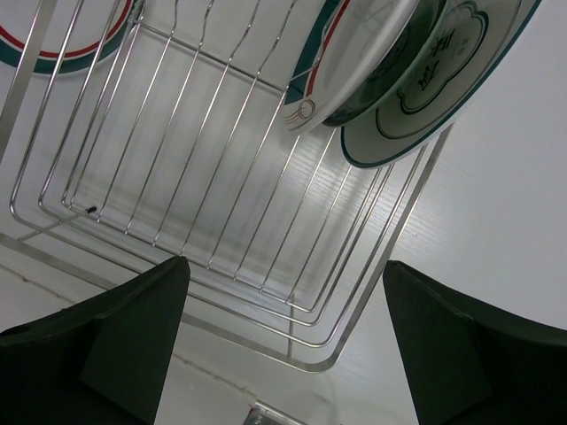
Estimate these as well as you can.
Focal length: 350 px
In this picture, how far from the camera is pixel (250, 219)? 37.4 cm from the camera.
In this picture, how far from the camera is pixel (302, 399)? 39.9 cm from the camera.
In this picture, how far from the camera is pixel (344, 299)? 38.7 cm from the camera.
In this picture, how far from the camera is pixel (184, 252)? 37.7 cm from the camera.
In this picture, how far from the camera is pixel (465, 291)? 38.7 cm from the camera.
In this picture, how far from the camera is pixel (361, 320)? 39.0 cm from the camera.
